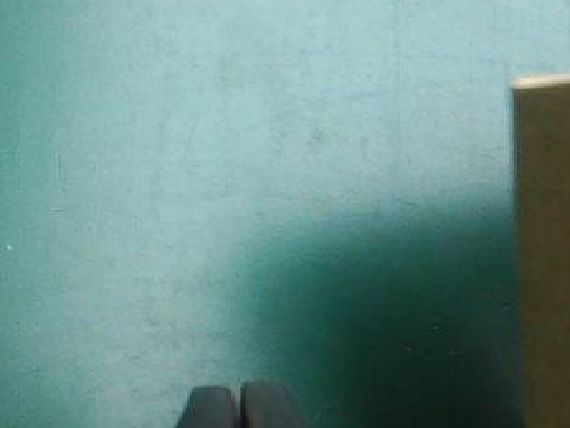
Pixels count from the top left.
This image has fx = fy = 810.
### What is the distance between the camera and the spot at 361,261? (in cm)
28.2 centimeters

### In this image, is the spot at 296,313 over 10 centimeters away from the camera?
yes

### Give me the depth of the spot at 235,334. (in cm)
26.2 centimeters

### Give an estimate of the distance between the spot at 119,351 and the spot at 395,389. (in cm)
9.5 centimeters

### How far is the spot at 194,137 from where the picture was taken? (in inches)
10.6 inches

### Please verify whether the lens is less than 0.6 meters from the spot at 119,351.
yes

